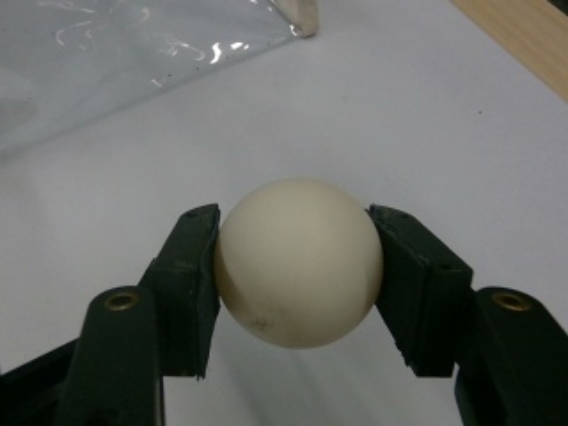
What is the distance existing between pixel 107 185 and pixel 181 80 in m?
0.070

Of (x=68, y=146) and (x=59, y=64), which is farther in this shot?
(x=59, y=64)

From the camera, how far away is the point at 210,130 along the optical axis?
0.189m

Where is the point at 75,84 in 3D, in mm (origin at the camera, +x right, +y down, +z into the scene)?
(-108, -67, 192)

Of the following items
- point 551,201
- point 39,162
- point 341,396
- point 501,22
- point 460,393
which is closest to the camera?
point 460,393

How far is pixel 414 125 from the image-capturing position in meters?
0.203

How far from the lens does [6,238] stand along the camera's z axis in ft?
0.506

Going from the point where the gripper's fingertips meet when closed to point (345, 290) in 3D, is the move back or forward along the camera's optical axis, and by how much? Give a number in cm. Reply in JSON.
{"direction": "back", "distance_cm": 4.1}

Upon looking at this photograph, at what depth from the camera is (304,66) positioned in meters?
0.214

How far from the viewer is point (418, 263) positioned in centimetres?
7.3

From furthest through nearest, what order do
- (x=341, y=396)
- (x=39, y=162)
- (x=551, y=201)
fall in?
1. (x=551, y=201)
2. (x=39, y=162)
3. (x=341, y=396)

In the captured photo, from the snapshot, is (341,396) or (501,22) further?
(501,22)

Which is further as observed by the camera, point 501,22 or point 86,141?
point 501,22

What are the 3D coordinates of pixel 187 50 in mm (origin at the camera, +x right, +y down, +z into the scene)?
(-54, -90, 210)

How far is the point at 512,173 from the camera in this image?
19.6cm

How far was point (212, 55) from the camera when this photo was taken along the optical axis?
0.210 m

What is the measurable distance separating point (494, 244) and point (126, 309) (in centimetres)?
16.6

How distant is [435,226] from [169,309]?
142 mm

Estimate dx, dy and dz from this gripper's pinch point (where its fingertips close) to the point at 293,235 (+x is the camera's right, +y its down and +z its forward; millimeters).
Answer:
(-1, -2, -43)

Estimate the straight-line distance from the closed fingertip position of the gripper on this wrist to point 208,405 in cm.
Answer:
7.4

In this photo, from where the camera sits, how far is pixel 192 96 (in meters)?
0.197

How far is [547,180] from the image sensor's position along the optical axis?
197 mm

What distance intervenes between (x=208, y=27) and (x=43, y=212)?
13.6 cm

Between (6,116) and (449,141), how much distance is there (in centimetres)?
22.1

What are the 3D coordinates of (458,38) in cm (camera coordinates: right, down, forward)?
(10.4, -10.5, 23.6)

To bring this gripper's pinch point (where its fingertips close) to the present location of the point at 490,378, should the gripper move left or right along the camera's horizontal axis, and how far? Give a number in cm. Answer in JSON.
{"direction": "right", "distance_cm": 3.1}

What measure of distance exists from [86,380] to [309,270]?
3.8 cm
